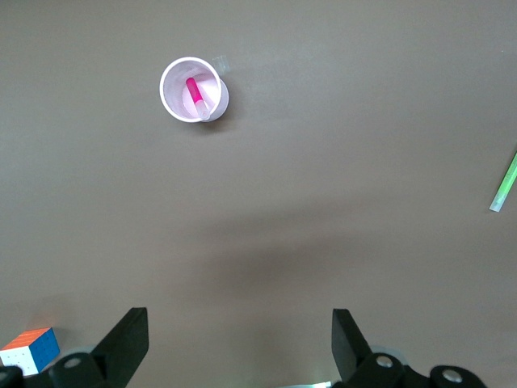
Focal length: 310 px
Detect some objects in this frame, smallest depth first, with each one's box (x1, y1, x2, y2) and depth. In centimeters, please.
- pink marker: [186, 78, 210, 120]; 43.4 cm
- white cup: [159, 57, 229, 123]; 49.7 cm
- rubik's cube: [0, 327, 60, 376]; 58.8 cm

